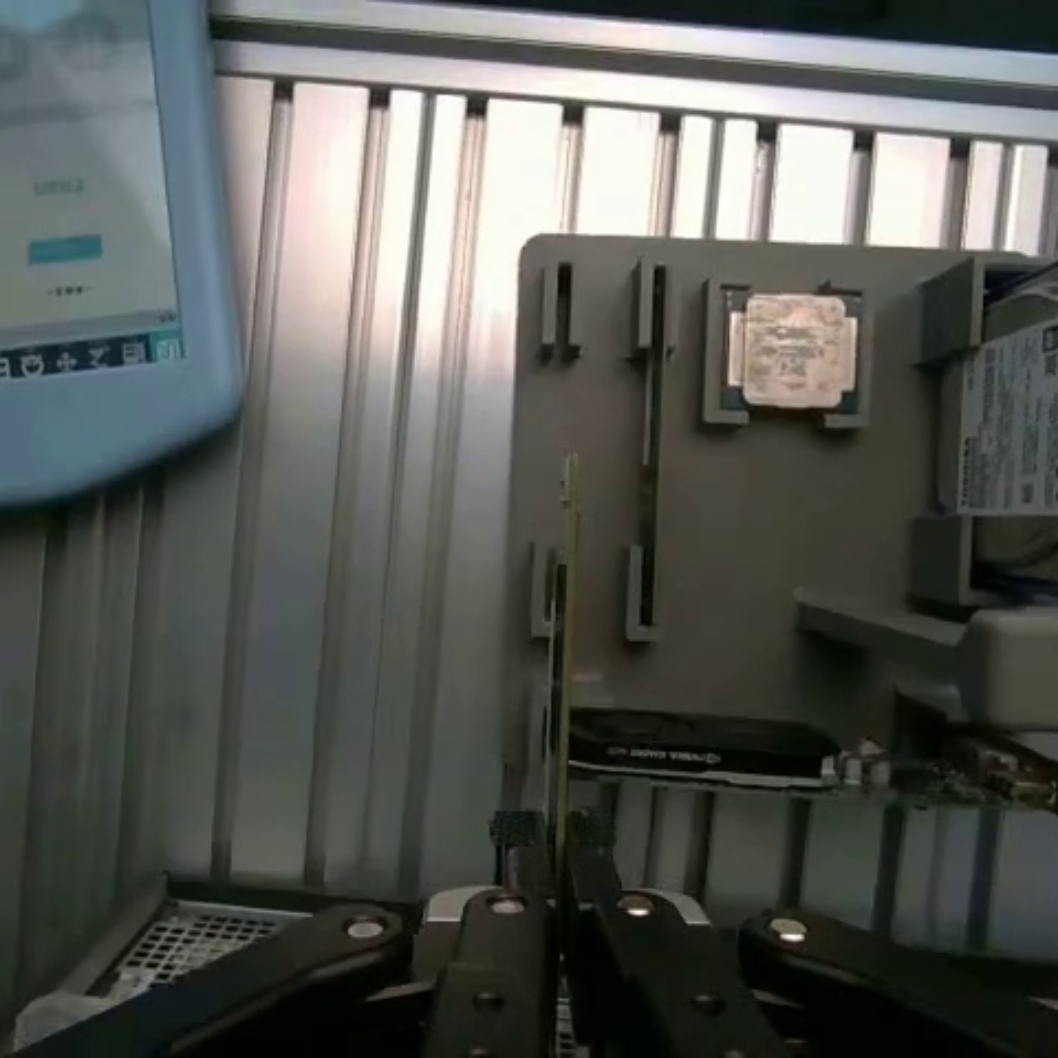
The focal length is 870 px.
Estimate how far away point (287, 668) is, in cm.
35.6
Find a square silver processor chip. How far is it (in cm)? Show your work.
Pixel: (794, 358)
Edges: (732, 351), (856, 351)
Size in pixels = 856 - 732 = 124 px
True size ≈ 4.8 cm
Depth = focal length * true size / size in pixels = 870 * 4.8 / 124 = 33.7 cm
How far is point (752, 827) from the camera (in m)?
0.358
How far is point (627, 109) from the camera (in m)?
0.355
